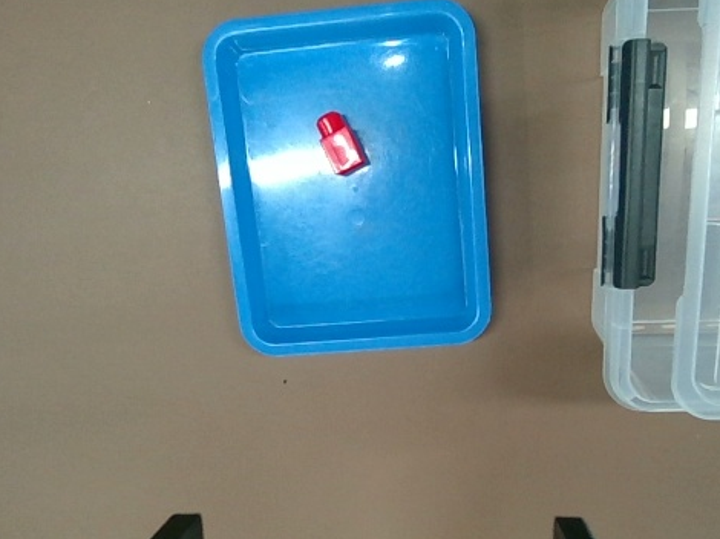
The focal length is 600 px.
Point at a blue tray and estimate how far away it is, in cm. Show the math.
Location: (368, 259)
Edges: (335, 11), (366, 348)
Apparent size = sqrt((366 - 335)**2 + (348 - 11)**2) = 338 px
Real size ~ 32.4 cm
Depth = focal length * real size / apparent size = 600 * 32.4 / 338 = 57.5 cm
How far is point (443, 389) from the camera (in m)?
0.653
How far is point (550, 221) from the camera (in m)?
0.609
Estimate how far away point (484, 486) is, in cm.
67.5
